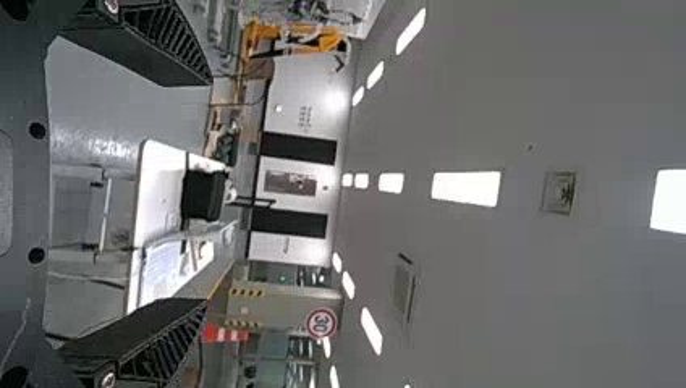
depth reading for the spot at <403, 212> - 4.62 m.
estimated depth of the spot at <285, 274> - 9.56 m.
range offset the spot at <465, 189> behind the spot at <201, 204> - 1.75 m.
less depth (the spot at <232, 118> vs the spot at <588, 25>) - The spot at <588, 25>.
the spot at <575, 348> observed depth - 1.83 m.
straight-line distance the spot at <285, 274> to the spot at <403, 212> - 5.82 m.
